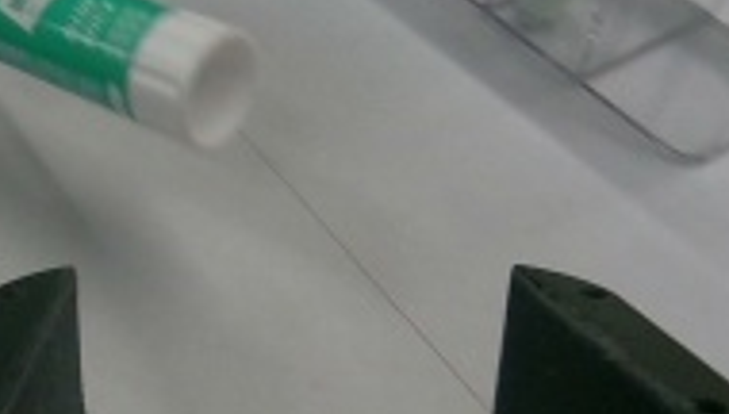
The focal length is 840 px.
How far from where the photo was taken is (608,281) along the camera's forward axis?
0.221m

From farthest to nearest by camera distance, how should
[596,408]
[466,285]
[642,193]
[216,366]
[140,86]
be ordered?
[642,193] → [466,285] → [216,366] → [140,86] → [596,408]

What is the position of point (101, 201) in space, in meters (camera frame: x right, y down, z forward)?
(-0.074, -0.002, 0.227)

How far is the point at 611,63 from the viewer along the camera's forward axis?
0.836ft

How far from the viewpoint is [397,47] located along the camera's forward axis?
27.8cm

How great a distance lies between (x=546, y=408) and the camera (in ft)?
0.299

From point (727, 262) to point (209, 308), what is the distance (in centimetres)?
13.1

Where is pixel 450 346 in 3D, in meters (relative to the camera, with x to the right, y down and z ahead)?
(0.020, 0.034, 0.204)

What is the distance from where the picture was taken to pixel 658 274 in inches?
8.80

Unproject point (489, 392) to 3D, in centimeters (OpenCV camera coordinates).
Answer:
(2.8, 4.3, 19.7)

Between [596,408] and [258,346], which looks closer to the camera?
[596,408]

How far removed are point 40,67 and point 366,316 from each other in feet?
0.317

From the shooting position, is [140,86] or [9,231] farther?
[9,231]

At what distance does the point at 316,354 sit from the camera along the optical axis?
200 millimetres

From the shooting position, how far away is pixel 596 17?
9.91 inches

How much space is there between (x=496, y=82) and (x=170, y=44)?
0.428ft

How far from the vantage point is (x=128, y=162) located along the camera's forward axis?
0.237m

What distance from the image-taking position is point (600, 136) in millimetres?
256

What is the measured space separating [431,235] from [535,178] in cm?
3.7

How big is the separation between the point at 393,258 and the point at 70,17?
101 mm

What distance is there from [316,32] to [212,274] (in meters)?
0.103

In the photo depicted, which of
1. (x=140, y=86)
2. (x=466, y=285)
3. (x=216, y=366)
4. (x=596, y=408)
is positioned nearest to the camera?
(x=596, y=408)

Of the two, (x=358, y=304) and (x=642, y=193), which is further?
(x=642, y=193)
